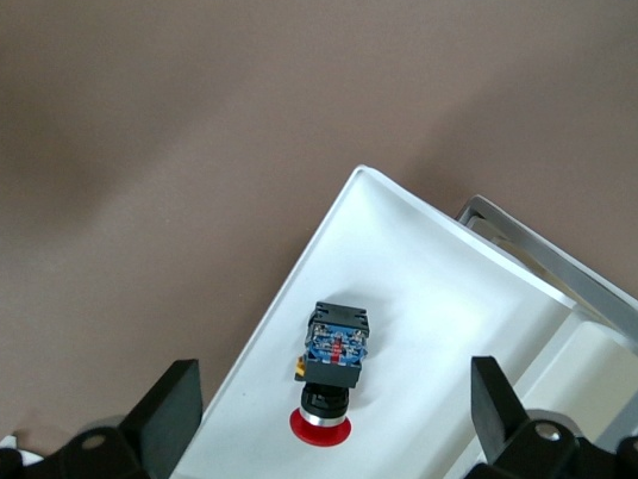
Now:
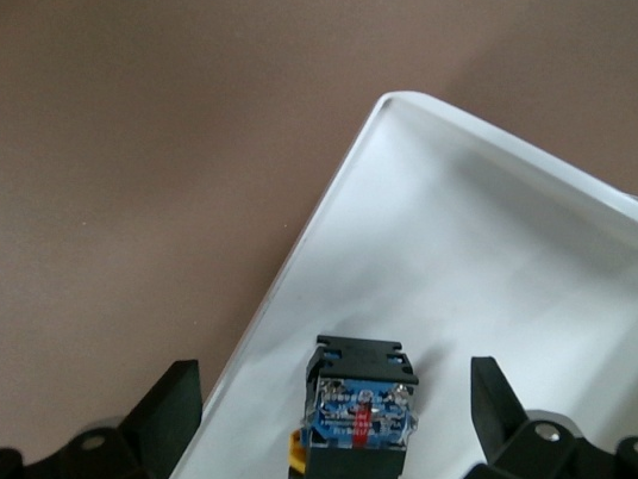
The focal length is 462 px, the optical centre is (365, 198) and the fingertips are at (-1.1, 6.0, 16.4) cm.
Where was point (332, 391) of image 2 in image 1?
[320, 330]
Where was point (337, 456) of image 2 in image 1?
[322, 367]
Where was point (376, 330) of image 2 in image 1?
[352, 301]
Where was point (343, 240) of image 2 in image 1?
[332, 250]
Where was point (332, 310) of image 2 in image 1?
[325, 288]
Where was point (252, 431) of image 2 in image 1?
[277, 357]
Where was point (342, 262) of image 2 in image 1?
[331, 262]
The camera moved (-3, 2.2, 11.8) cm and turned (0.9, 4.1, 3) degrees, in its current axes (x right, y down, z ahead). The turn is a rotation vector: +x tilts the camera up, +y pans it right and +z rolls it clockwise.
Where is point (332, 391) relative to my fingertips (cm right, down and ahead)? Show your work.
Same point in image 1: (320, 330)
Lens distortion: small
With the camera's turn undone = (320, 330) rotated by (-0.9, -4.1, -3) degrees = (293, 342)
Shift in y = 342 - 391 = -49 px
Pixels from centre = 342 - 198 = 144 px
Depth = (focal length * move down - pixels from centre * move ahead) / shift = (462 * 2.2 - 144 * 11.8) / (-49) = (1016.4 - 1699.2) / (-49) = -682.8 / (-49) = 13.9 cm
Right of the camera = (x - centre x) * depth / focal length = (332 - 365) * 13.9 / 462 = -1.0 cm
Down from the camera = (y - centre y) * depth / focal length = (391 - 198) * 13.9 / 462 = 5.8 cm
Offset = (right, down, depth) - fingertips = (-1.0, 5.8, 13.9) - (-1.1, 6.0, 16.4) = (0.1, -0.2, -2.5) cm
Between the fingers? yes
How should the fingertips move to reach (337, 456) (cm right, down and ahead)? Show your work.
Same point in image 1: (322, 367)
Lens distortion: small
With the camera's turn undone = (322, 367) rotated by (-0.9, -4.1, -3) degrees = (297, 380)
Shift in y = 380 - 456 = -76 px
Pixels from centre = 380 - 198 = 182 px
Depth = (focal length * move down - pixels from centre * move ahead) / shift = (462 * 2.2 - 182 * 11.8) / (-76) = (1016.4 - 2147.6) / (-76) = -1131.2 / (-76) = 14.9 cm
Right of the camera = (x - centre x) * depth / focal length = (337 - 365) * 14.9 / 462 = -0.9 cm
Down from the camera = (y - centre y) * depth / focal length = (456 - 198) * 14.9 / 462 = 8.3 cm
Offset = (right, down, depth) - fingertips = (-0.9, 8.3, 14.9) - (-1.1, 6.0, 16.4) = (0.2, 2.3, -1.5) cm
Between the fingers? no
